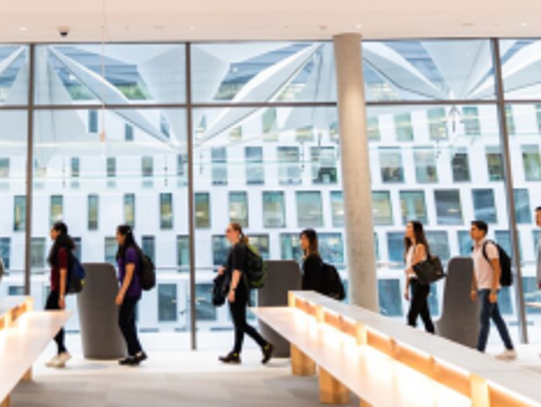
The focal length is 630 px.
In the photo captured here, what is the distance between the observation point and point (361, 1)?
21.2 ft

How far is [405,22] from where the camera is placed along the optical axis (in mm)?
7086

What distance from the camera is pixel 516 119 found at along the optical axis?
25.7 ft

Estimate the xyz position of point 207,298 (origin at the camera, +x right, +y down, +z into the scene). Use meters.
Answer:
(-0.71, 1.04, 6.84)

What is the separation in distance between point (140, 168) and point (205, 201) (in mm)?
829

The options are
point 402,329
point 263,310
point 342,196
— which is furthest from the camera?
point 342,196

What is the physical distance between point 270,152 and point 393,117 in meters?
1.49

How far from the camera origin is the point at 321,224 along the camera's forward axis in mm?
7374

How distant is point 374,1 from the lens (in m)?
6.47

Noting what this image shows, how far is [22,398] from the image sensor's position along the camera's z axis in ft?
13.3

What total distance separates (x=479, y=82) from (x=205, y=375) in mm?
4896

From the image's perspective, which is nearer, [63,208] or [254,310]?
[254,310]

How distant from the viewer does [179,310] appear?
6803mm

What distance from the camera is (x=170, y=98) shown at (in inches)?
282

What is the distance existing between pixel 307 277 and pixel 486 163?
3104mm

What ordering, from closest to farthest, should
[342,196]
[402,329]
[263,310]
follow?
[402,329] → [263,310] → [342,196]

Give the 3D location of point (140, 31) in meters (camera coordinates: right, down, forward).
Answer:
(-1.43, -1.87, 6.69)

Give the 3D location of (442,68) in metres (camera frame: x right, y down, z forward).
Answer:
(1.94, -1.58, 7.87)

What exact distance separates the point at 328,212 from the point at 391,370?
469cm

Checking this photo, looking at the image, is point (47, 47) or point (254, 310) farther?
point (47, 47)

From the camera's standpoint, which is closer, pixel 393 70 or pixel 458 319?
pixel 458 319

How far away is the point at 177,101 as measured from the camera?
715cm

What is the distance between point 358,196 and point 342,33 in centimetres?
185
